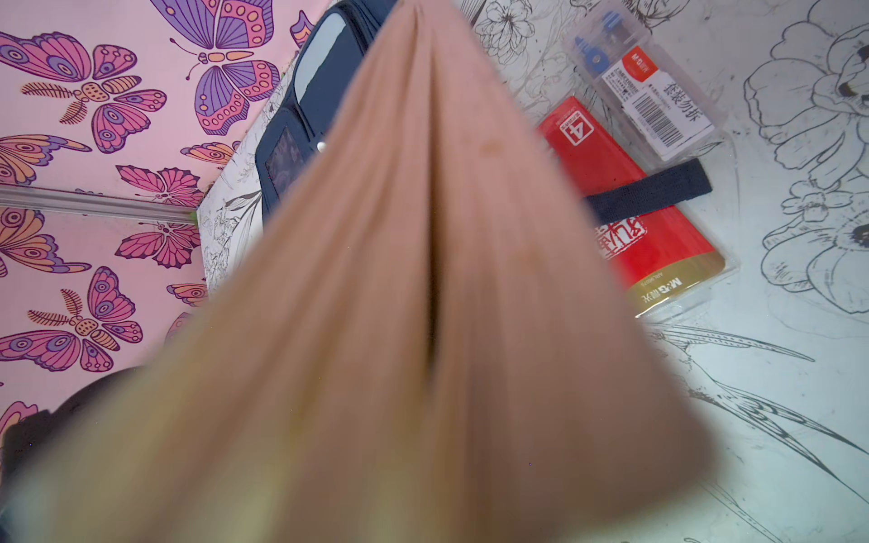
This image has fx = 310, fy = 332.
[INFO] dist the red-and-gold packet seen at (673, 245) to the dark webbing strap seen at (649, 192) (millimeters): 38
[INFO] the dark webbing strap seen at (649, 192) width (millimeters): 24
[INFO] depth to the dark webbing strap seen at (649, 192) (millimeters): 220
